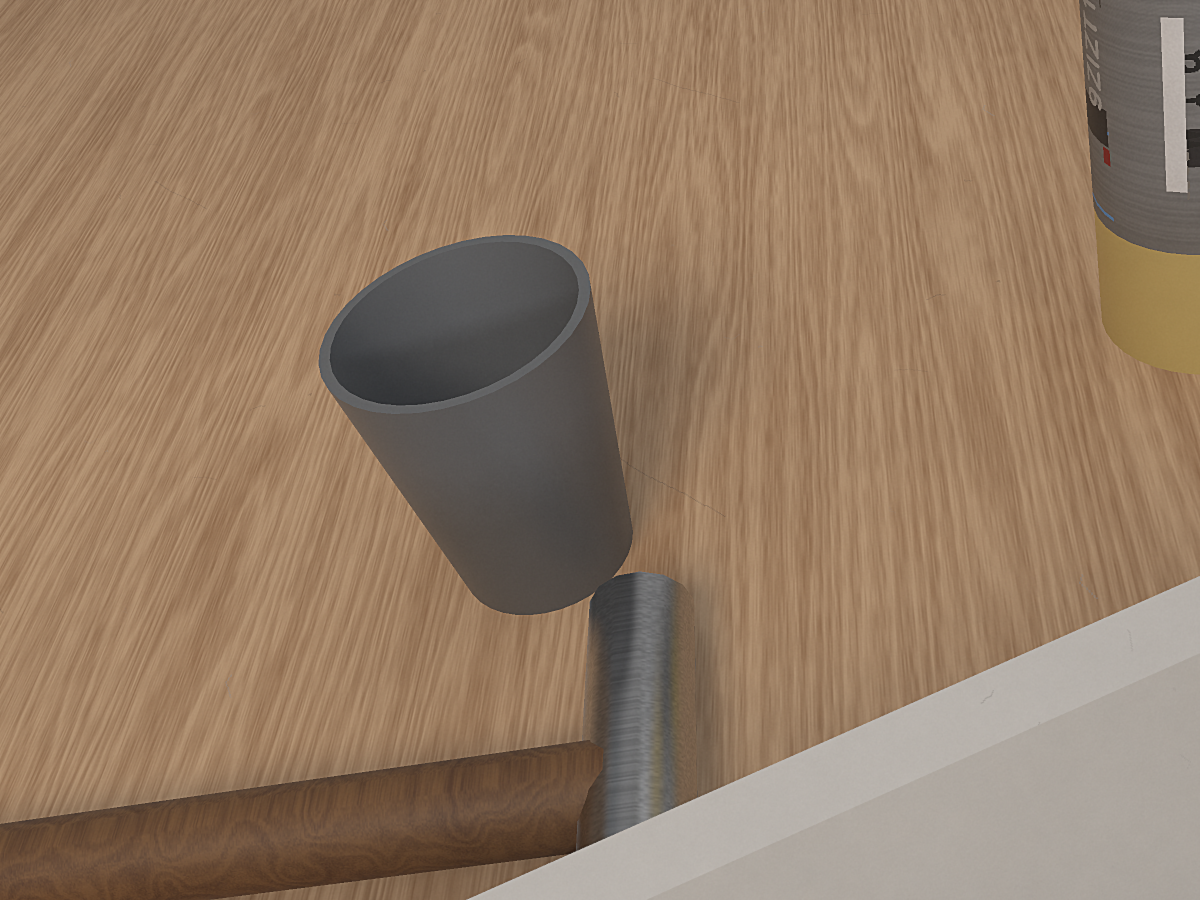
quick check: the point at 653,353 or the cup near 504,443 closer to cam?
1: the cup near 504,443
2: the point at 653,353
1
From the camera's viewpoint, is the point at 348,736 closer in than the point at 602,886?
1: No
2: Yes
1
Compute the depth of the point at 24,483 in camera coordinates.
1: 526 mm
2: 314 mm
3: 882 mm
1
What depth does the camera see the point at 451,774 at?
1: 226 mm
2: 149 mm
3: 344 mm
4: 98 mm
3
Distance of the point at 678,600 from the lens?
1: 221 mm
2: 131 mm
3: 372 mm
3
